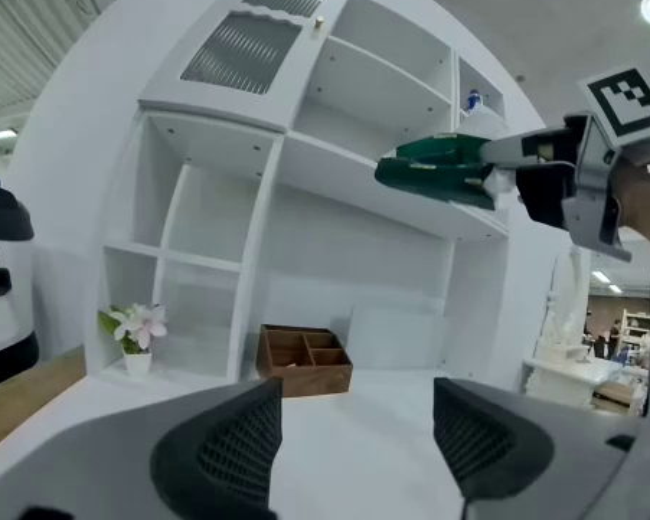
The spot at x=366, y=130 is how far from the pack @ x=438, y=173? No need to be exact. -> 58 centimetres
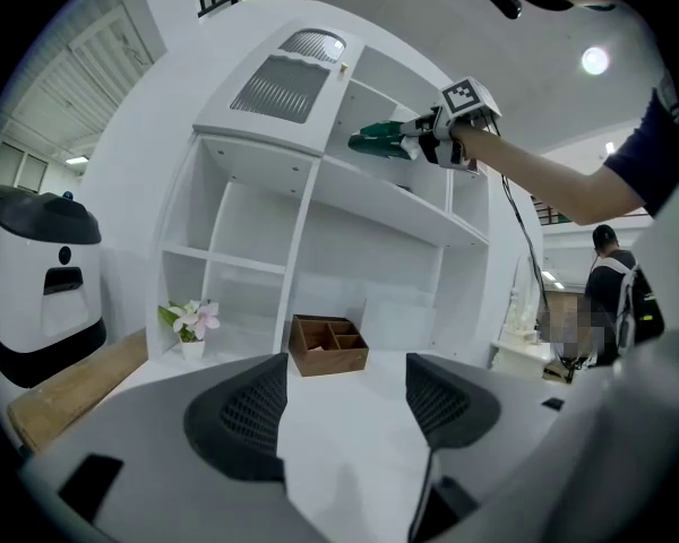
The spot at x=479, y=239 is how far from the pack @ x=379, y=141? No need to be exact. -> 51 centimetres
